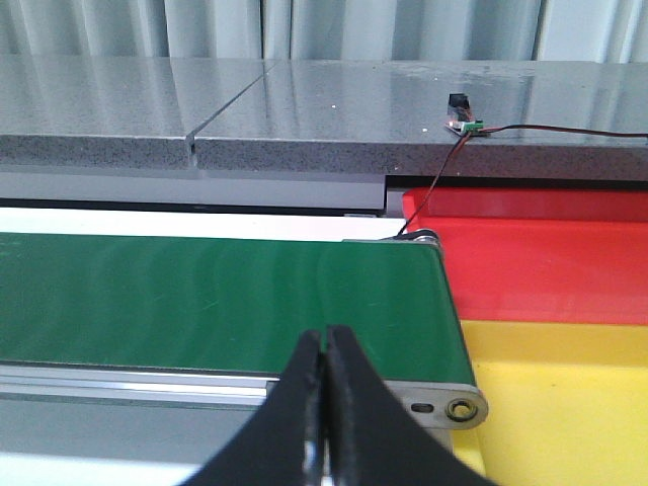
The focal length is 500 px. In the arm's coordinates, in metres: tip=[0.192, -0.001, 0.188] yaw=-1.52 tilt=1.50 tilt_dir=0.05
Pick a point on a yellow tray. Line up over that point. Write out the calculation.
Yellow tray: pixel (563, 385)
Spot straight below the gripper: below the picture
Error right in the picture ≈ 0.159 m
Error up in the picture ≈ 0.179 m
Picture right, in the arm's axes = (cos(yaw), sin(yaw)) = (cos(-1.52), sin(-1.52)) = (0.051, -0.999)
Picture up, in the arm's axes = (-sin(yaw), cos(yaw)) = (0.999, 0.051)
Move = error right * picture right + error up * picture up = 0.159 * (0.051, -0.999) + 0.179 * (0.999, 0.051) = (0.187, -0.150) m
Target = tip + move = (0.192, -0.001) + (0.187, -0.150) = (0.379, -0.151) m
Distance to move = sqrt(0.187^2 + (-0.150)^2) = 0.240 m
Already lined up (within 0.02 m)? 0.240 >= 0.02, so no
